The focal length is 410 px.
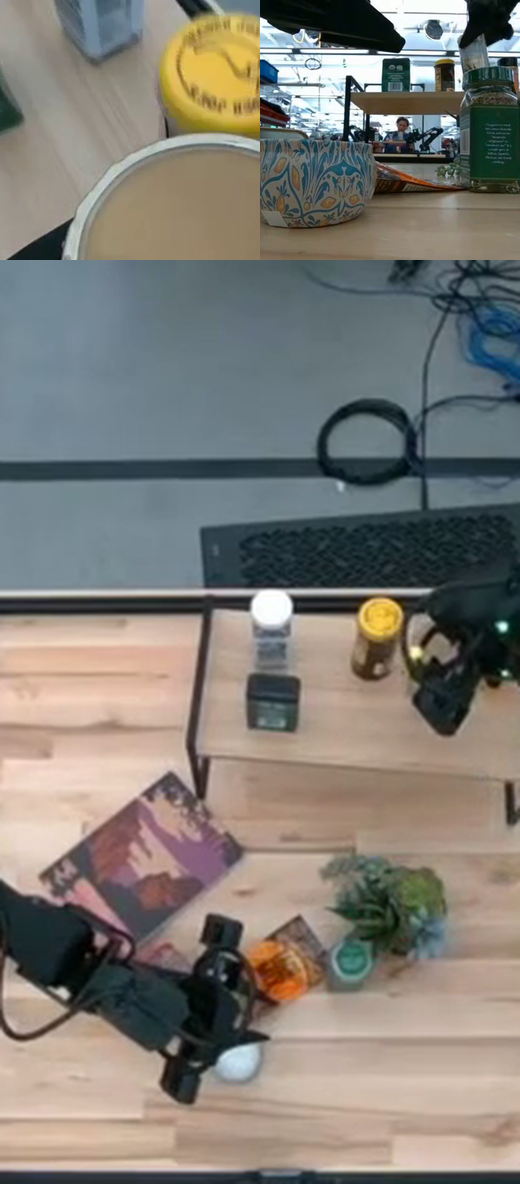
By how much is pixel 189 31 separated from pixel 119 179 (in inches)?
2.94

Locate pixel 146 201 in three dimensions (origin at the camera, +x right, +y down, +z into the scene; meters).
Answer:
(0.004, 0.015, 0.084)

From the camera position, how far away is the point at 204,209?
0.082 metres

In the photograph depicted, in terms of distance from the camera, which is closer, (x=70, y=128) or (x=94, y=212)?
(x=94, y=212)

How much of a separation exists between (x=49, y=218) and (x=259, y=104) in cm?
14.1

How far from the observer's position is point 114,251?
7.8 cm

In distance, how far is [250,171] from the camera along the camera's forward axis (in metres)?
0.086

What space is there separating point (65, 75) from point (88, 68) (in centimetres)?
1.5

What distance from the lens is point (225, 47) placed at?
137mm

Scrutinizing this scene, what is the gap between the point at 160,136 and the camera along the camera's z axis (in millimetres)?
246

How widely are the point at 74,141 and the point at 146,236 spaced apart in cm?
17.1

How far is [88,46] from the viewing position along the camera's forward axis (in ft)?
0.842

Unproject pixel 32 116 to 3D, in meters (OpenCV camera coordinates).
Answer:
(-0.058, -0.008, 0.255)

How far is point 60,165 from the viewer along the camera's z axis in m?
0.239

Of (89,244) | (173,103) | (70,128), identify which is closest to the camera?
(89,244)

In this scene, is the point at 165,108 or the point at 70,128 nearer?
the point at 165,108

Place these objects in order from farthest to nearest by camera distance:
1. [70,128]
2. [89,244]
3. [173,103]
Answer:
[70,128], [173,103], [89,244]

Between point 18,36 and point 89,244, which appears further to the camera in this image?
point 18,36

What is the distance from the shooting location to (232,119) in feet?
0.412

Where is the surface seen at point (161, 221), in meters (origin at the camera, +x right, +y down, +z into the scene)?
(0.006, 0.018, 0.081)

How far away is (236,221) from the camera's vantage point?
0.080 metres

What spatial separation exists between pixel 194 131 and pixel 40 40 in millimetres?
180

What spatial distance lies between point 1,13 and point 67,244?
0.811 ft
